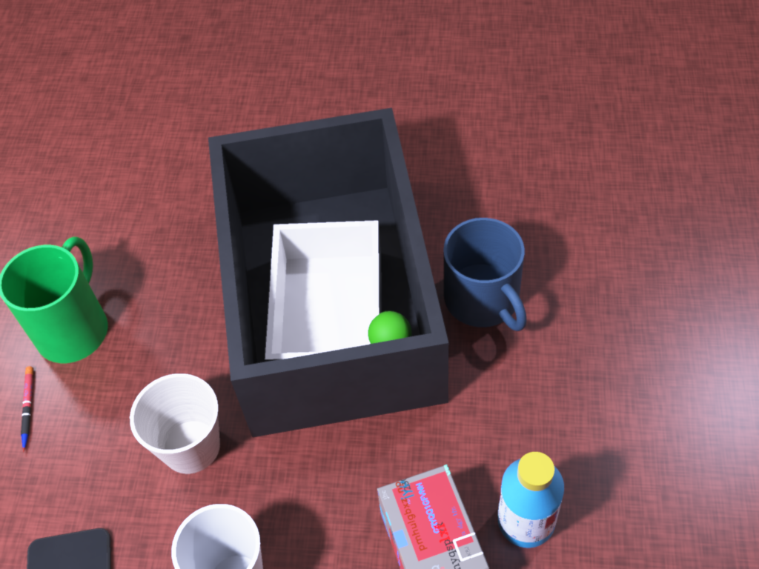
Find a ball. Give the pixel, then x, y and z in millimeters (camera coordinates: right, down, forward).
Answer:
(388,327), at (9, 41, 939)

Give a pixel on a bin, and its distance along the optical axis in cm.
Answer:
(322, 287), 108.0 cm

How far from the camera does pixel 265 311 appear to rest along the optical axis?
107.1 cm

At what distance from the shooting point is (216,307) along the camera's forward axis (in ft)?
3.545

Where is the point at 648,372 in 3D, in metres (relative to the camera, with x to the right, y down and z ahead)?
(0.273, 0.089, 1.007)

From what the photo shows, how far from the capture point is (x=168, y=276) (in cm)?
110.7

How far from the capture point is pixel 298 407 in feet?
3.135

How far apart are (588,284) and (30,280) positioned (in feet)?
1.945

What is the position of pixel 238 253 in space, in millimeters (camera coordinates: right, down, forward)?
(-148, -33, 1035)

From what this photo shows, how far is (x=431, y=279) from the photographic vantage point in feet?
3.086

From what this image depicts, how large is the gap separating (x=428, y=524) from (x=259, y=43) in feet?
2.362

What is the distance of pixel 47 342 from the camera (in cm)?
101.6

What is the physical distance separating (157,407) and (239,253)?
0.190 meters

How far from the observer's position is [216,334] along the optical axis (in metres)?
1.061

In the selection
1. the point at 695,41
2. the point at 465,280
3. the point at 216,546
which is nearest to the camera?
the point at 216,546

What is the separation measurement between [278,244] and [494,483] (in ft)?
1.094

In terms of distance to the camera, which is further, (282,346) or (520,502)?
(282,346)

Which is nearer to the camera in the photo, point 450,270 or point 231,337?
point 231,337

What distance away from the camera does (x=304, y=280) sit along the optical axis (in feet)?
3.566
